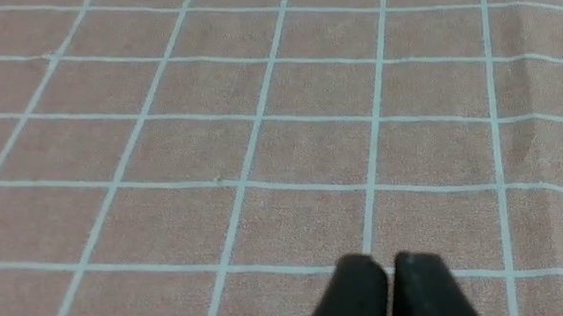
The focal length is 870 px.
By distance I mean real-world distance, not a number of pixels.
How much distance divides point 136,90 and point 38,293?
10.9 centimetres

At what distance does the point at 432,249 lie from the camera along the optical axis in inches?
11.87

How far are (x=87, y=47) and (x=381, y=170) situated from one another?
0.524 ft

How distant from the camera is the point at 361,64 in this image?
1.257 feet

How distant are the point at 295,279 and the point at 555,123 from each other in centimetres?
12.6

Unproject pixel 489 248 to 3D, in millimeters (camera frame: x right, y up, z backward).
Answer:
(72, -31, -299)

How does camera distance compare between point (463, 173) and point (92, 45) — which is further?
point (92, 45)

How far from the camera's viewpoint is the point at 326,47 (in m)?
0.394

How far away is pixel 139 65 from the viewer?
1.304 feet

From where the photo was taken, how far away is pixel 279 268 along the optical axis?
0.303 metres

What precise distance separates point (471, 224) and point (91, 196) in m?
0.143

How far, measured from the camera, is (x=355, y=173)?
1.091ft

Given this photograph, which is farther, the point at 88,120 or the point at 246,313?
the point at 88,120

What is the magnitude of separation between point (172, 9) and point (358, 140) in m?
0.136

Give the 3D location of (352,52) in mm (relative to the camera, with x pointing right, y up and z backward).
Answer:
(32, 48, -390)

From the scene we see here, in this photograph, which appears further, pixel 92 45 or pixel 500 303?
pixel 92 45

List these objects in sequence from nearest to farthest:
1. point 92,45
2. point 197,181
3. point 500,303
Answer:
point 500,303
point 197,181
point 92,45

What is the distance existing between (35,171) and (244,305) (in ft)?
0.366

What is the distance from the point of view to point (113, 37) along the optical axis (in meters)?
0.416

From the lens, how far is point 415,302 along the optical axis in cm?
9.9

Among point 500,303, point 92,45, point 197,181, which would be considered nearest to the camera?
point 500,303

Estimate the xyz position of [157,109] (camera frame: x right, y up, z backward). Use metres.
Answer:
(-0.052, 0.021, -0.373)

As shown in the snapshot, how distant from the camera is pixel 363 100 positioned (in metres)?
0.364
